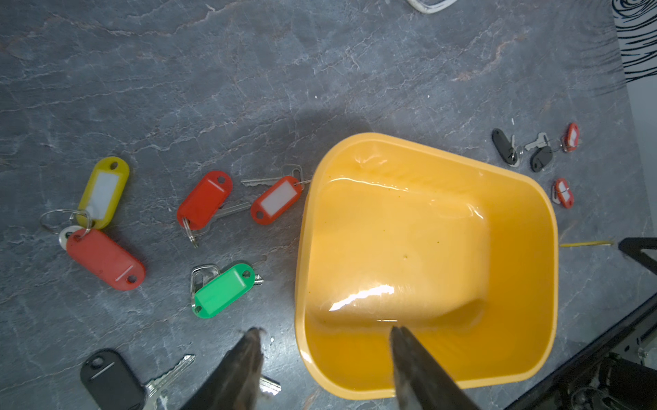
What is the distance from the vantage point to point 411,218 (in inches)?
9.51

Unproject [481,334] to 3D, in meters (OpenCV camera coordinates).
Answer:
(0.165, 0.126, 0.243)

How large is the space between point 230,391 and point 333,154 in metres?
0.122

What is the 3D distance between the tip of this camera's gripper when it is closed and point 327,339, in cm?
11.4

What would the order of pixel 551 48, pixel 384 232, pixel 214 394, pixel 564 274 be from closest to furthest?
1. pixel 214 394
2. pixel 384 232
3. pixel 564 274
4. pixel 551 48

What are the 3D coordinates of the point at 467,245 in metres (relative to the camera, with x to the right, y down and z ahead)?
(0.163, 0.041, 0.264)

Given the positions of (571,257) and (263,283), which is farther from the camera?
(571,257)

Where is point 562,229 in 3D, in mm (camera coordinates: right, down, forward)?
(347, 30, 337)

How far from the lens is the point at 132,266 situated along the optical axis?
15.8 centimetres

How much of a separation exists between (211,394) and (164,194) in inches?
6.04

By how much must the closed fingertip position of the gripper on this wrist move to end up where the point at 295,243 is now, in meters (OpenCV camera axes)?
(-0.028, -0.020, 0.108)

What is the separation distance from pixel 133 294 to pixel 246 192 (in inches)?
4.05

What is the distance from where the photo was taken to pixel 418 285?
240mm

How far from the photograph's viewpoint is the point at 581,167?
0.363 metres

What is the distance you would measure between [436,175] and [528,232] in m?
0.111

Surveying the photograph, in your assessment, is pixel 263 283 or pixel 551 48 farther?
pixel 551 48

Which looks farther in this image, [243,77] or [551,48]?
[551,48]

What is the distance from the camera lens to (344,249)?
0.214 meters

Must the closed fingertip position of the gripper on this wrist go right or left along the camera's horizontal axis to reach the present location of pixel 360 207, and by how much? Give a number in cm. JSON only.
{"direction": "right", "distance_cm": 3.3}

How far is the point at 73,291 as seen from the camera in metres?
0.152

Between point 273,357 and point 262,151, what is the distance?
163mm

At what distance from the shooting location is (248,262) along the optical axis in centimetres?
18.9

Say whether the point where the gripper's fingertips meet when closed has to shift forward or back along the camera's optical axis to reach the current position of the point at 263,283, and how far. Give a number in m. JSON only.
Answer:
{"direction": "forward", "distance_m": 0.097}

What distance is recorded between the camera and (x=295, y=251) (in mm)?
203

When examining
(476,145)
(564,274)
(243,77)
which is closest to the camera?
(243,77)

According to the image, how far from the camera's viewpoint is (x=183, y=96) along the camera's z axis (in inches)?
7.12

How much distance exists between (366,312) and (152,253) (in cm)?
18.4
